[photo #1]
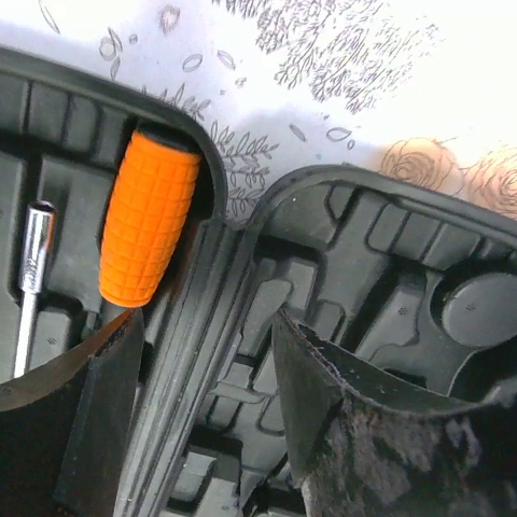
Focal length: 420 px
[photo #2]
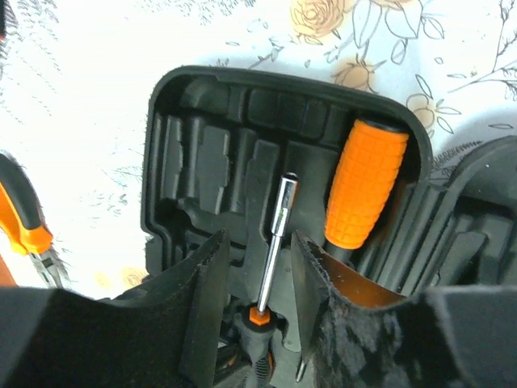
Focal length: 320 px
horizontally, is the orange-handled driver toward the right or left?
right

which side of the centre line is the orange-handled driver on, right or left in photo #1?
left

